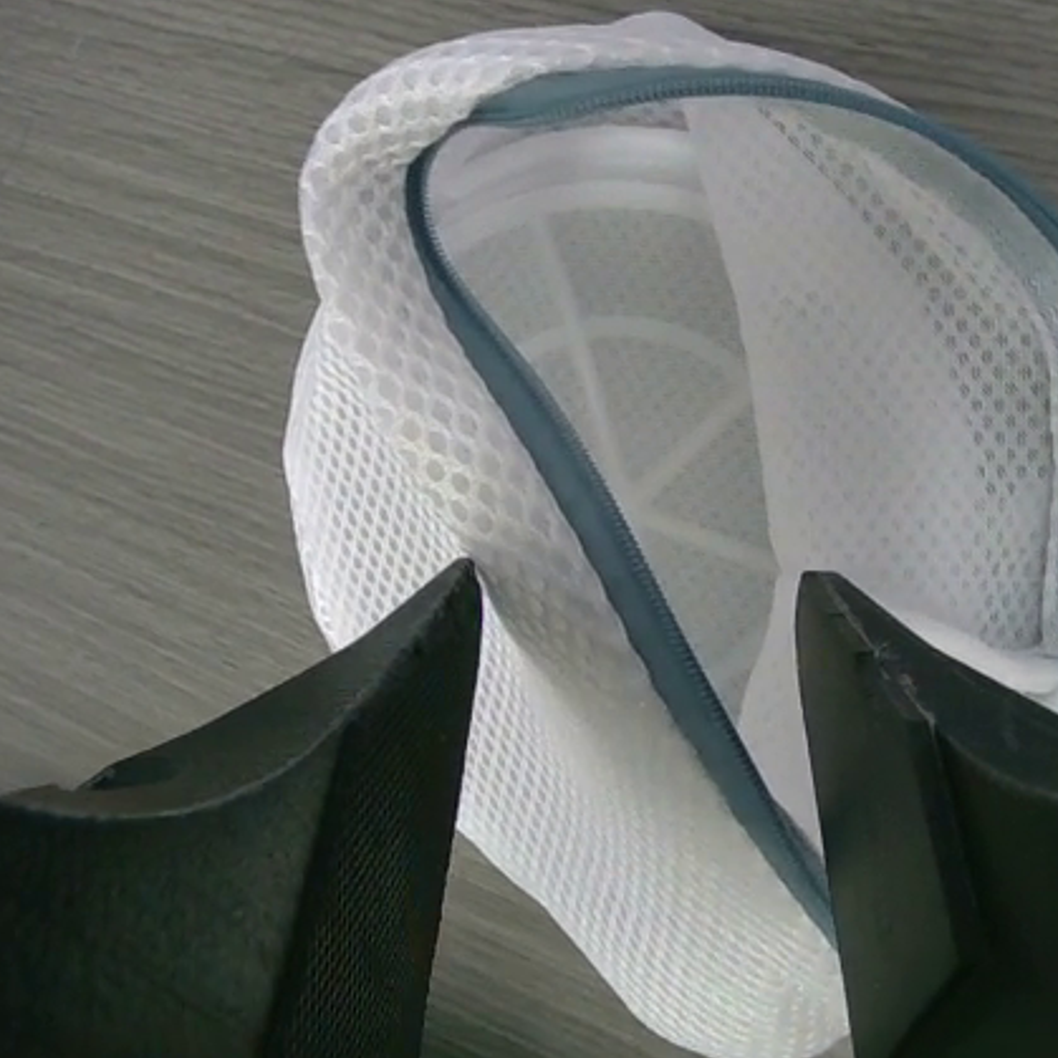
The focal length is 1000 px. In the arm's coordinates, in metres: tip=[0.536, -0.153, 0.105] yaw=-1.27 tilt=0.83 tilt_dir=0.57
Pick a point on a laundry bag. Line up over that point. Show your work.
Laundry bag: at (869, 367)
Going straight down, the gripper lands at: (646, 594)
Gap right in the picture ≈ 0.028 m
Gap up in the picture ≈ 0.035 m
Picture right, in the arm's axes = (cos(yaw), sin(yaw)) = (cos(-1.27), sin(-1.27)) = (0.296, -0.955)
Picture up, in the arm's axes = (-sin(yaw), cos(yaw)) = (0.955, 0.296)
Move = gap right × picture right + gap up × picture up = 0.028 × (0.296, -0.955) + 0.035 × (0.955, 0.296) = (0.042, -0.016) m
Target = tip + move = (0.536, -0.153) + (0.042, -0.016) = (0.578, -0.169) m
Length of the move = √(0.042² + (-0.016)²) = 0.045 m
Lined up before the move (within 0.02 m)? 0.045 ≥ 0.02, so no
